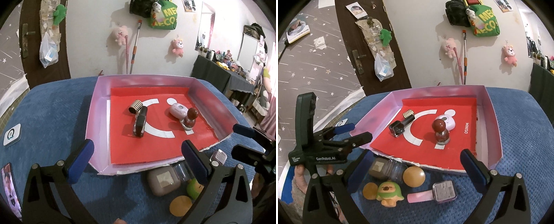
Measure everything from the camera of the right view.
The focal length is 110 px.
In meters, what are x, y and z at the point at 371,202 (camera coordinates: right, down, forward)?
(-0.088, 0.162, 0.146)

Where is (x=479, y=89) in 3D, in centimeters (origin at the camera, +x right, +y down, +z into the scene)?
(17.7, -8.4, 24.8)

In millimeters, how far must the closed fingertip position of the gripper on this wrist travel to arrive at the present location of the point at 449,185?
79

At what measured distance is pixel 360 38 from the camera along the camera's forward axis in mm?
707

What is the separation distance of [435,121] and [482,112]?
0.505 feet

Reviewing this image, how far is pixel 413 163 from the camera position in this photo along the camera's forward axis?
160 millimetres

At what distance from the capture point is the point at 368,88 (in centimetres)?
92.5

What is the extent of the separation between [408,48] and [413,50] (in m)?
0.09

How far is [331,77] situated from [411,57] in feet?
3.60

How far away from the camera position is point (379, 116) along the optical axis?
13.10 inches

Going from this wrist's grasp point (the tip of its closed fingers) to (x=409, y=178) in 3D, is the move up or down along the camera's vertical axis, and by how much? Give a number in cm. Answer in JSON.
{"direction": "down", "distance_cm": 6.2}

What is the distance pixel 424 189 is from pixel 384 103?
0.29 m

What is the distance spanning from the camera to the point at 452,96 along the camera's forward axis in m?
0.30

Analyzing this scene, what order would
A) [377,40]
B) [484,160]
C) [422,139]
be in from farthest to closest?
[377,40] → [422,139] → [484,160]

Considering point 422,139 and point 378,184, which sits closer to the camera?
point 378,184

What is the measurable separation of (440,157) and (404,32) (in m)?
1.53

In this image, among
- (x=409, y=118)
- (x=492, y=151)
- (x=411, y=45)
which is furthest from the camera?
(x=411, y=45)

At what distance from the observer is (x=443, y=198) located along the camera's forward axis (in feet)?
0.39

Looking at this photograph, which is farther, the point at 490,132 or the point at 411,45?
the point at 411,45

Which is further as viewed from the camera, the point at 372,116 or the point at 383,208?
the point at 372,116

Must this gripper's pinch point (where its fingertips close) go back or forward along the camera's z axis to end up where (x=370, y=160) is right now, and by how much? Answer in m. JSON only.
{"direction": "back", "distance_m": 0.033}

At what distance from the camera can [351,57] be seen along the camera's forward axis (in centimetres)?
70.4

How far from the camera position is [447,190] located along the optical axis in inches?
4.97

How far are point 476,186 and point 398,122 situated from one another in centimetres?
23.5

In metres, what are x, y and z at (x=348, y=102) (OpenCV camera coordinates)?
(-0.534, -0.137, 0.711)

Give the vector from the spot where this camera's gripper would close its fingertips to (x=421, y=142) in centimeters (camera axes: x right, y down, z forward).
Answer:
(1.1, 1.7, 11.2)

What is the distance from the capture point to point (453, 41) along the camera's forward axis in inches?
35.68
